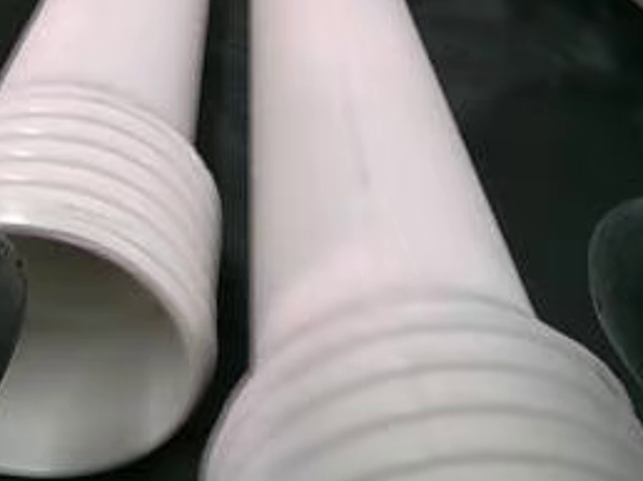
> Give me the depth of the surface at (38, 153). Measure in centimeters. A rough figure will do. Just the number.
12
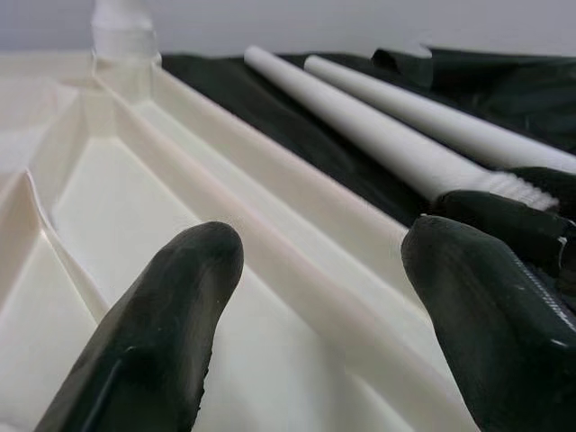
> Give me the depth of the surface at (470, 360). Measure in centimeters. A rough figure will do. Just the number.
7
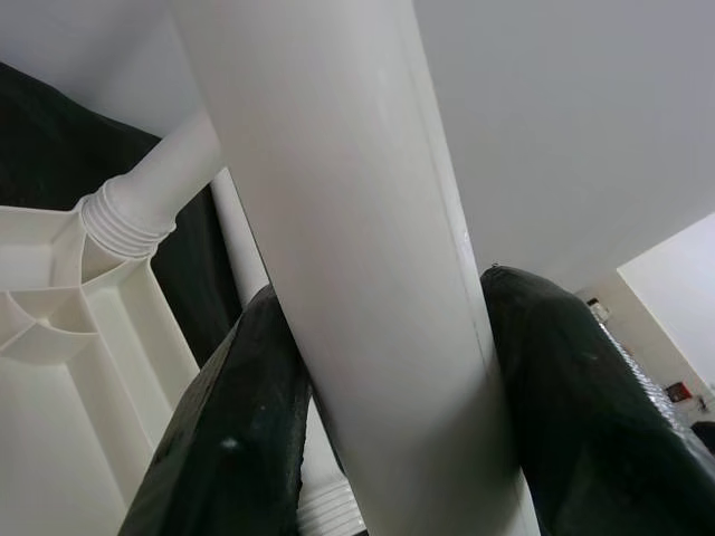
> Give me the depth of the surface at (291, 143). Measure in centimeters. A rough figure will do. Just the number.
6
